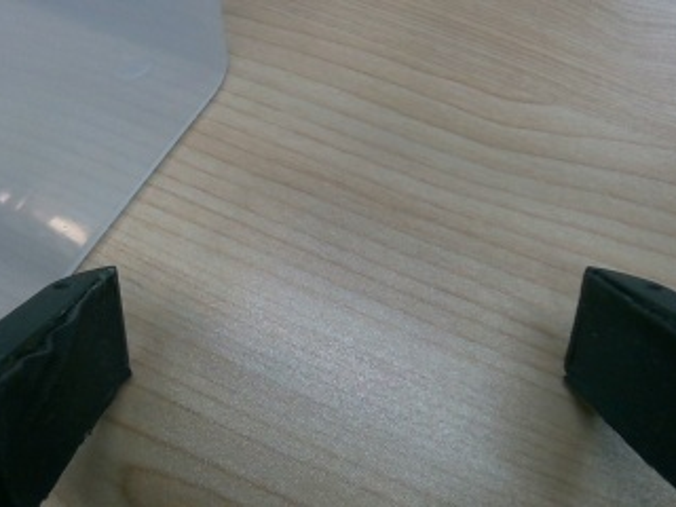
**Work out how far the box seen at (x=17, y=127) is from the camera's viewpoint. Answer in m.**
0.121 m

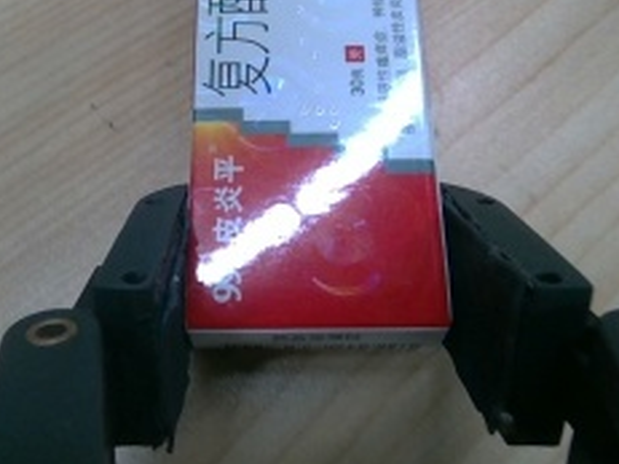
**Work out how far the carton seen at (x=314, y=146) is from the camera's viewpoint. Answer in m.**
0.089 m

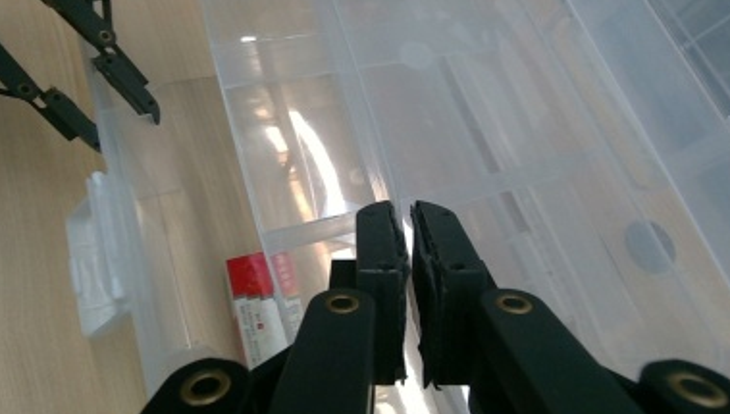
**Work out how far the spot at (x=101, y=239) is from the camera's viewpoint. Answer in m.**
0.185 m

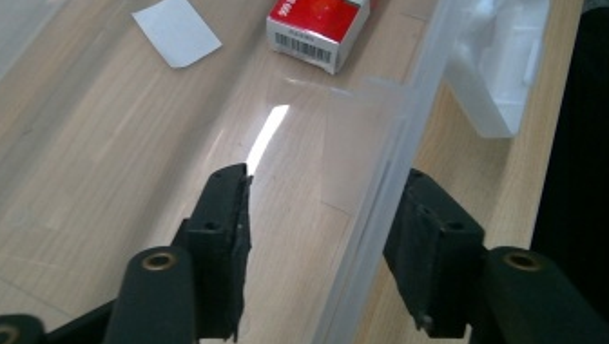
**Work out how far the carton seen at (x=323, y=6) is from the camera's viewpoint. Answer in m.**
0.195 m

